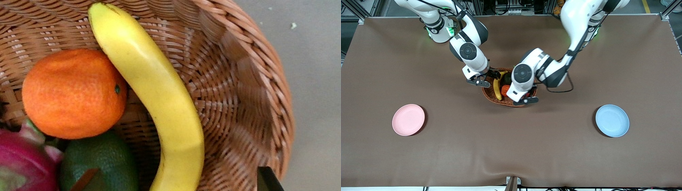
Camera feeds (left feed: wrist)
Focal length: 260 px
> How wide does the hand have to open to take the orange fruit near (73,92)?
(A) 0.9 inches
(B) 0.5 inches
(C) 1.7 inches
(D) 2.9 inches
D
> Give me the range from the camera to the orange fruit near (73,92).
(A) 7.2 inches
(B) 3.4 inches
A
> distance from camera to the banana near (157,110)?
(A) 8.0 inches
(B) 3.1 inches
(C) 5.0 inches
A
